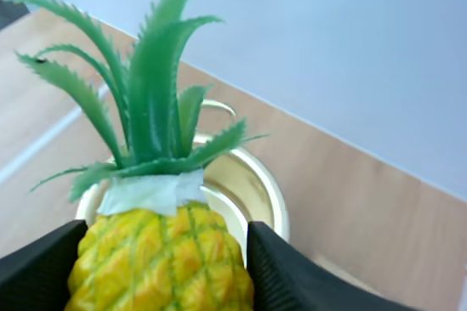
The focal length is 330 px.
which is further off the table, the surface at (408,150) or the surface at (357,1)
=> The surface at (357,1) is higher.
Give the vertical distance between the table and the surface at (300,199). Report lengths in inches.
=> Its height is 0.0 inches.
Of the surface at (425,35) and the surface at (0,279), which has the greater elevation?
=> The surface at (0,279) is higher.
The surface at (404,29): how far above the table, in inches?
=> It's 6.0 inches up.
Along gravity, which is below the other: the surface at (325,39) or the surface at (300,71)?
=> It's the surface at (300,71).
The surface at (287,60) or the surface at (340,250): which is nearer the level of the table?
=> It's the surface at (340,250).
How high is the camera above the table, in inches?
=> The camera is at 12.5 inches.
